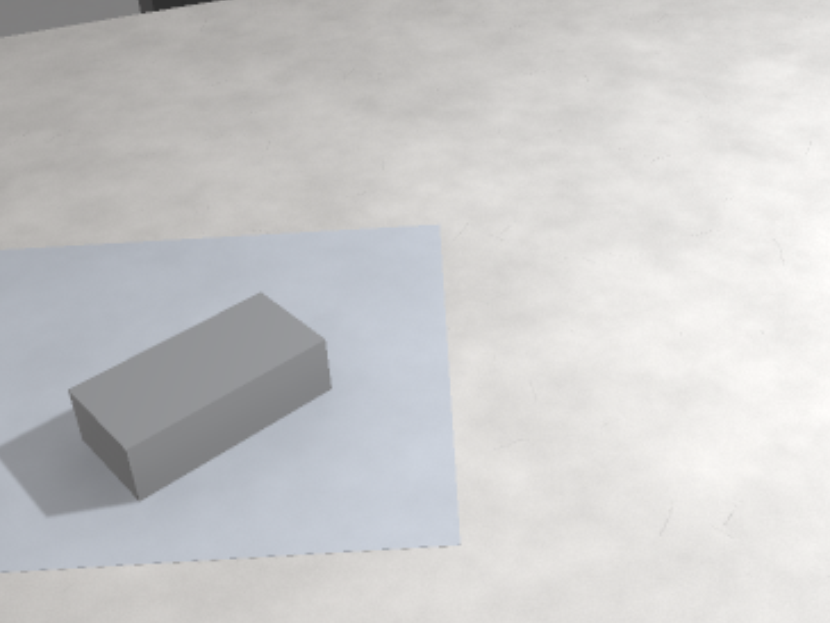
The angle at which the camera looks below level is 37 degrees.
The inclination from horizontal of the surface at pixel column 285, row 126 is 0 degrees.
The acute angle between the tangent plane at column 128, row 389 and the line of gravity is 90 degrees.
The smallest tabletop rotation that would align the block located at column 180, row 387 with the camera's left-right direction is 41 degrees.
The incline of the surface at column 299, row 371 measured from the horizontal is 89 degrees.
